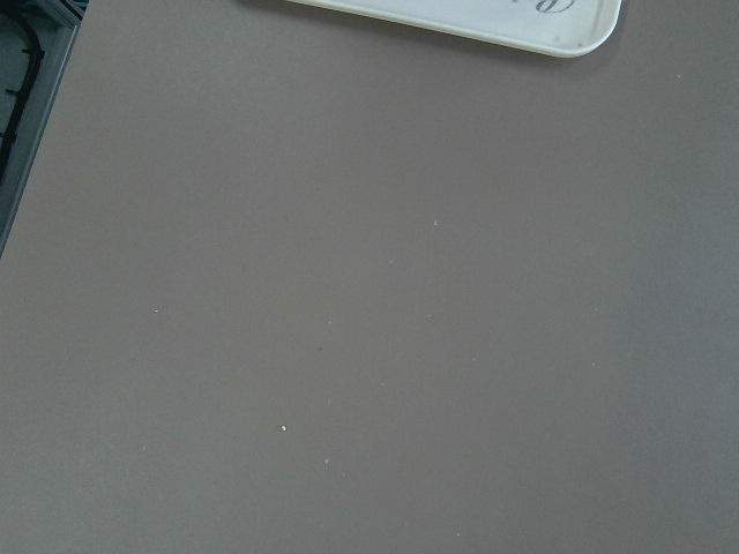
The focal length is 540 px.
From the look of it, the cream tray located at (461, 17) is 39.4 cm from the camera.
The actual distance between the surface at (151, 72) and the cream tray located at (461, 17) is close to 23.7 cm.
Seen from the camera, the surface at (473, 201) lies at a depth of 38.5 cm.
Along the camera's viewing axis, the surface at (248, 446) is 38.0 cm out.
